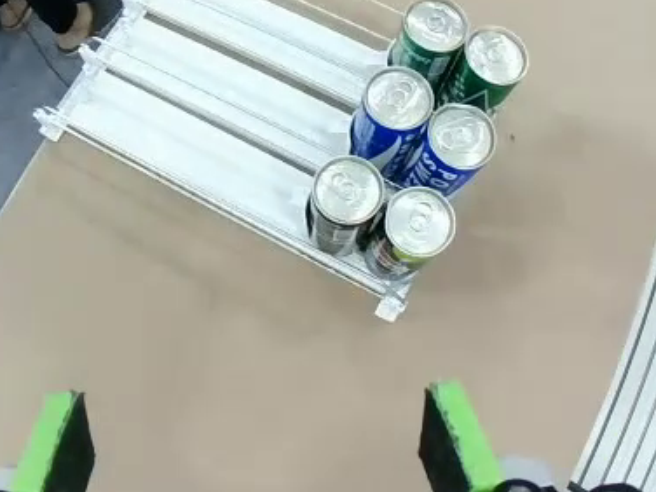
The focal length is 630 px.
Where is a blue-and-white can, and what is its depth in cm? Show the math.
Location: (391, 116)
Edge pixels: (359, 107), (423, 134)
Span in the image = √((423 − 359)² + (134 − 107)²) = 69 px
Actual span ≈ 5.2 cm
Distance from the camera = focal length × actual span ÷ span in the image = 630 × 5.2 ÷ 69 = 47.5 cm
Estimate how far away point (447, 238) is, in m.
0.432
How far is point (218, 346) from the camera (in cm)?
53.8
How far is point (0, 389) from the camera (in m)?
0.529
